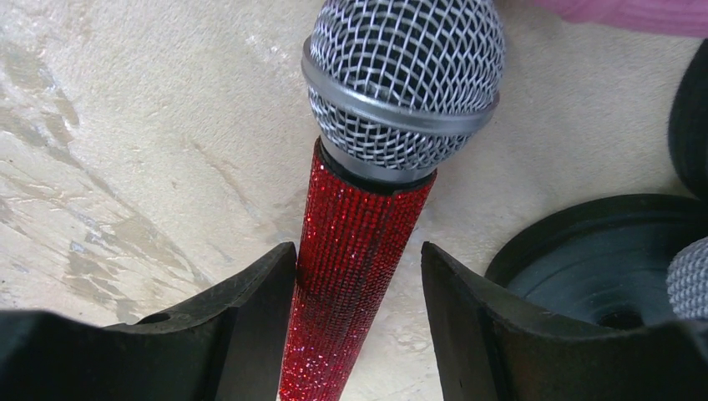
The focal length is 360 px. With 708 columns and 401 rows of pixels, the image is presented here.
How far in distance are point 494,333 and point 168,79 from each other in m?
0.134

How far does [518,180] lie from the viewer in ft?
0.466

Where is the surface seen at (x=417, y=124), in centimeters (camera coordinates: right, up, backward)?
(1.3, 1.8, -8.1)

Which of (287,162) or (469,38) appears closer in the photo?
(469,38)

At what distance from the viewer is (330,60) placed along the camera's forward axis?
0.081 m

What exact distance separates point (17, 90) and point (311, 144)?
0.117 m

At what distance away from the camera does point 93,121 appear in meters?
0.146

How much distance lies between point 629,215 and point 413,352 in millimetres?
144

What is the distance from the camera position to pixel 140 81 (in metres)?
0.133

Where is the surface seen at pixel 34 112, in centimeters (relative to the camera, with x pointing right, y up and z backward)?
(-13.3, 3.8, -14.6)

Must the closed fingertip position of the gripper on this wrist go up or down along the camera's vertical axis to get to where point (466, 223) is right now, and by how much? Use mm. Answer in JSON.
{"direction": "up", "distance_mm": 18}

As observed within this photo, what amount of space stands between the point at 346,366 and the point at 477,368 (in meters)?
0.099

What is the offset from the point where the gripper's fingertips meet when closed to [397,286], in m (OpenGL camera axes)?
(0.021, -0.016, -0.041)

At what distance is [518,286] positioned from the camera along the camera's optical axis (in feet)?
0.520

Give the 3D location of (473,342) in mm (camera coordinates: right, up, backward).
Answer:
(25, -30, -80)

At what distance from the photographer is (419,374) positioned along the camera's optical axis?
24.5 cm

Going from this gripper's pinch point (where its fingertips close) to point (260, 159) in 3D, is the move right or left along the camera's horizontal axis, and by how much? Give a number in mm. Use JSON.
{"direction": "left", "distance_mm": 39}

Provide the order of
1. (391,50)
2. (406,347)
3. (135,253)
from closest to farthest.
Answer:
(391,50), (135,253), (406,347)

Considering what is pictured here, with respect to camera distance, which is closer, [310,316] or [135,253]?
[310,316]

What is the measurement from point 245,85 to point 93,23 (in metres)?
0.053

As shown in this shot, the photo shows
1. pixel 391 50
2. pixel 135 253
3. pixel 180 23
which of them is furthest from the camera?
pixel 135 253

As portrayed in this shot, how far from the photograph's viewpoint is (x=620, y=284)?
14.8cm

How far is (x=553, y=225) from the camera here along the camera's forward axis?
147 mm

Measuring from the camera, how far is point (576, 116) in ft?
0.406

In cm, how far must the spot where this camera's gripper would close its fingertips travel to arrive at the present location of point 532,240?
7.5

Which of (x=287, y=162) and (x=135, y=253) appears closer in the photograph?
(x=287, y=162)

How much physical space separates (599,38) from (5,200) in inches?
10.47
